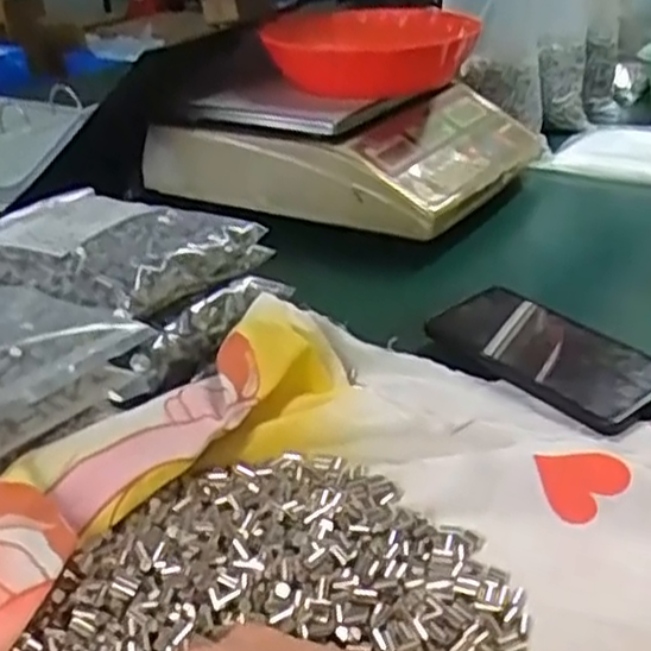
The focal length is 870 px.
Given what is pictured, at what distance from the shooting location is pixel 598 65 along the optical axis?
107.4 cm

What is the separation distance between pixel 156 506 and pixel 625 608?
233 millimetres

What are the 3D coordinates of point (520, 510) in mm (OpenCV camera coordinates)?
(100, 94, 435)

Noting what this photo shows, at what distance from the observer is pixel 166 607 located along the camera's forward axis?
37.8 centimetres

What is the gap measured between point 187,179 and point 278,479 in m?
0.46

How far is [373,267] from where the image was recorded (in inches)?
30.12

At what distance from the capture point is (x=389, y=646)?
0.36 metres

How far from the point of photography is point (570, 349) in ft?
1.80

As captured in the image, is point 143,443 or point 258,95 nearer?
point 143,443

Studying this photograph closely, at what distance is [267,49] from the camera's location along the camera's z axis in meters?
0.81

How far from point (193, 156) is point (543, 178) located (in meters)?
0.36

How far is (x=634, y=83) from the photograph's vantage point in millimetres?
1124

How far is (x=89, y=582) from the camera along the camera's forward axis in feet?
1.30

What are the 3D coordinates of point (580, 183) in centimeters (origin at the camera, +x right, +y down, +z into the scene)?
(26.1, -14.6, 87.8)

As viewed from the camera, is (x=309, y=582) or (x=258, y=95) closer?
(x=309, y=582)

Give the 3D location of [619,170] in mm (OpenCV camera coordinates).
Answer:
(307, -162, 893)

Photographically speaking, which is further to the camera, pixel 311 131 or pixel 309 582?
pixel 311 131

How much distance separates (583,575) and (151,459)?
22.3 cm

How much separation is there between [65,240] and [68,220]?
1.21 inches

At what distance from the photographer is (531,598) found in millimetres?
383

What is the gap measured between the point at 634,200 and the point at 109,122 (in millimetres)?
522

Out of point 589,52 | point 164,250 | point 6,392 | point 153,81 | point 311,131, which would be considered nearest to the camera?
point 6,392

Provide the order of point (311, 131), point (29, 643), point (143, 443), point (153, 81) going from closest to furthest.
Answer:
1. point (29, 643)
2. point (143, 443)
3. point (311, 131)
4. point (153, 81)
